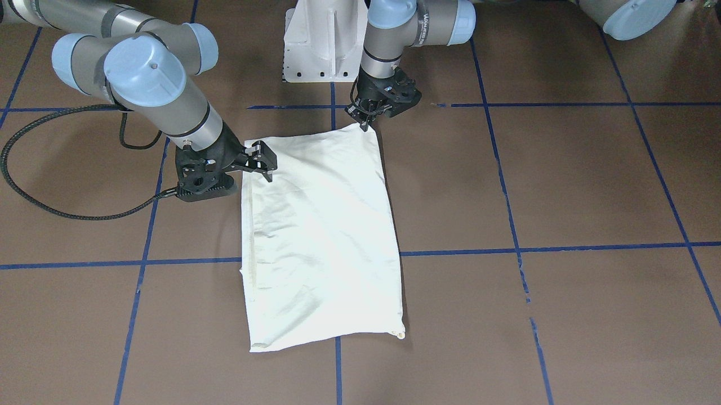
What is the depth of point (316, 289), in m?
0.792
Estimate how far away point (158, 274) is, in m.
0.802
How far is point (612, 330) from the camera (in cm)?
79.3
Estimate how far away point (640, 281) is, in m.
0.842
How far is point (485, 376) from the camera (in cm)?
75.0
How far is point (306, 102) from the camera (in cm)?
100.3
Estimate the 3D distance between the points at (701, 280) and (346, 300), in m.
0.774
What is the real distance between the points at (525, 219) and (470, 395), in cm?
40.0
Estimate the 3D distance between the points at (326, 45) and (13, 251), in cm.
83.4
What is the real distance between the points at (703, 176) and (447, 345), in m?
0.788
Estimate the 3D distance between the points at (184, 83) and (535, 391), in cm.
78.3
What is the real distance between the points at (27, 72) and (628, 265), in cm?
152.4
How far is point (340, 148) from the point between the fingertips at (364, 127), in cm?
7.6
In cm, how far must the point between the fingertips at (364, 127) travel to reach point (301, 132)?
15.8
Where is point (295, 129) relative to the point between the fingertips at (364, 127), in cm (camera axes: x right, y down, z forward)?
-17.1, -0.5, 3.8
